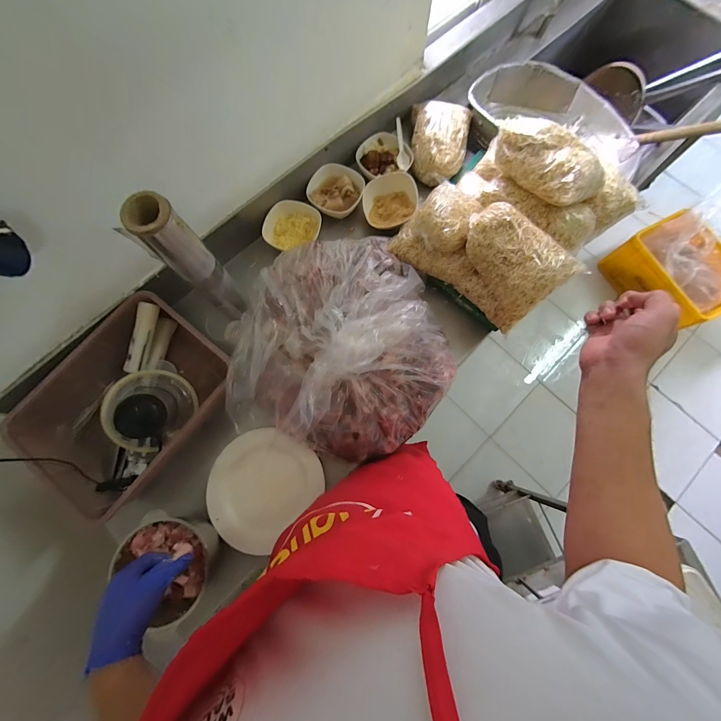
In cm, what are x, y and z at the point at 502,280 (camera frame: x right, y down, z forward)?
(28.0, -15.9, 60.5)

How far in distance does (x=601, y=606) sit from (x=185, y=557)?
1.877ft

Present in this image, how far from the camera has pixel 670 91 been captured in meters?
1.067

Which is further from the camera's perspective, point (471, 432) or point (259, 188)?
point (471, 432)

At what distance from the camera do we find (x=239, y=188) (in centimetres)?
69.7

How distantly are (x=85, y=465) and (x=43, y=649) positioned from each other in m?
0.529

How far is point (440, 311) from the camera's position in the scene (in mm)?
770

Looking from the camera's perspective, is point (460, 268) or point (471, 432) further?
point (471, 432)

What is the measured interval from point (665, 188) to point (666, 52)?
85.9cm

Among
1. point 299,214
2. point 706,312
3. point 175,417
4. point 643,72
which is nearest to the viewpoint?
point 175,417

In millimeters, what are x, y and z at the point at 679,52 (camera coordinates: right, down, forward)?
(1120, -1081, 1075)

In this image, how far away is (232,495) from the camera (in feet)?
2.111

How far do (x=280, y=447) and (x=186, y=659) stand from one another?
39.4 centimetres

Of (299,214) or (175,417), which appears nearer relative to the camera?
(175,417)

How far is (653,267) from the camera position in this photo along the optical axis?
1.433 m

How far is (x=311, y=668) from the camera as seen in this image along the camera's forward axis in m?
0.214

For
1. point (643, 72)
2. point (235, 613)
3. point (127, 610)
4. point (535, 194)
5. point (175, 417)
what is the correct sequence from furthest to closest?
point (643, 72), point (175, 417), point (535, 194), point (127, 610), point (235, 613)

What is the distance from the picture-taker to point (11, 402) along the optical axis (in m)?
0.620

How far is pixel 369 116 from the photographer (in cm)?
77.1

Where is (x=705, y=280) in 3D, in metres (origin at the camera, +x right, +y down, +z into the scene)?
(1.596, -0.369, 1.416)

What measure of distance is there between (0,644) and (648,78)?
262.4 cm

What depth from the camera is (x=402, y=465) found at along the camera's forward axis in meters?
0.596

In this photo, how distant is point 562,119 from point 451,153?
0.556 meters
